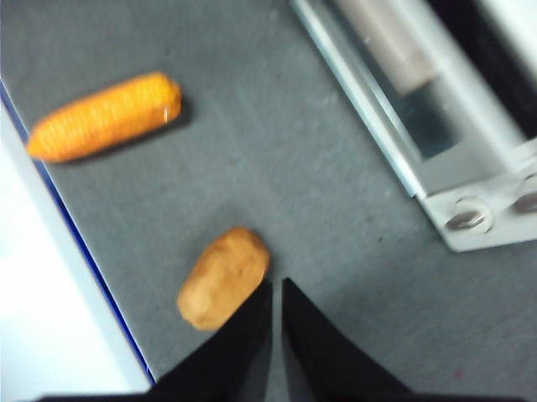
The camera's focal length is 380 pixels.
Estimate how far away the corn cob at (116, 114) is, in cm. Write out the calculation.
True size ≈ 13.9 cm
Edges: (27, 150), (180, 89)
Apparent size = √((180 − 27)² + (150 − 89)²) = 165 px
Depth = focal length × true size / apparent size = 380 × 13.9 / 165 = 32.0 cm
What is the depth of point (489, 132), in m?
0.299
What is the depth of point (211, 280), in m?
0.303
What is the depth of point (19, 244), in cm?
31.7
